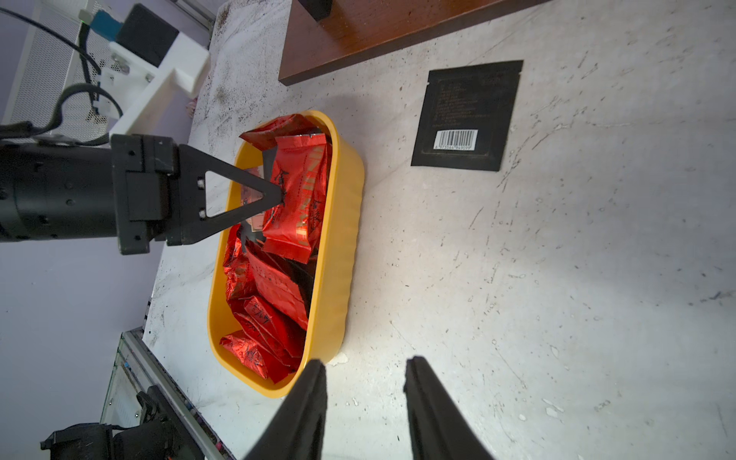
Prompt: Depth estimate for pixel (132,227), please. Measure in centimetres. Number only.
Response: 14.8

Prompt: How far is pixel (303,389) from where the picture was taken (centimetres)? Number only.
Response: 7.7

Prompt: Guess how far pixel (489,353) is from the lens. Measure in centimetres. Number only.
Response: 19.1

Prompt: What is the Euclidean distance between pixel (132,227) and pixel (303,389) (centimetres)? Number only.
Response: 14.3

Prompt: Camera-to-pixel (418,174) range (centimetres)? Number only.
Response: 24.6

